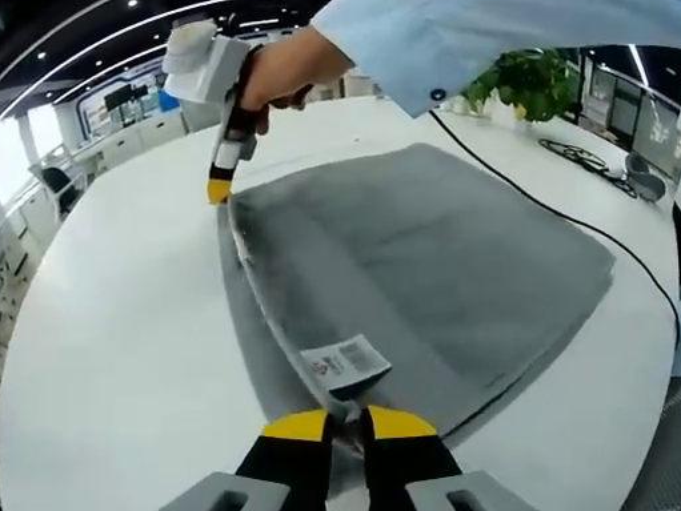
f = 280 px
**Question:** Tell me the distance from the viewpoint to the surface at (424, 85).
**Answer:** approx. 144 mm

**Question:** Depth estimate for the gray towel located at (439, 264), please.
**Answer:** approx. 226 mm

**Question:** is the surface at (344, 355) closer than 81 mm to the camera
**Answer:** no

**Question:** Is the surface at (343, 494) set back farther from the camera than the surface at (241, 170)?
**Answer:** no

**Question:** Taking the surface at (173, 200) as the closer one, how much farther is the surface at (261, 153)?
**Answer:** approx. 114 mm

**Question:** If I drew a straight line from the surface at (261, 153) to the gray towel located at (439, 264), how long would it be?
**Answer:** approx. 407 mm

**Question:** Measure the surface at (241, 170) to the surface at (424, 85), straight line.
**Answer:** approx. 357 mm

**Question:** Could you estimate how far the surface at (449, 306) is from the camera?
**Answer:** approx. 191 mm

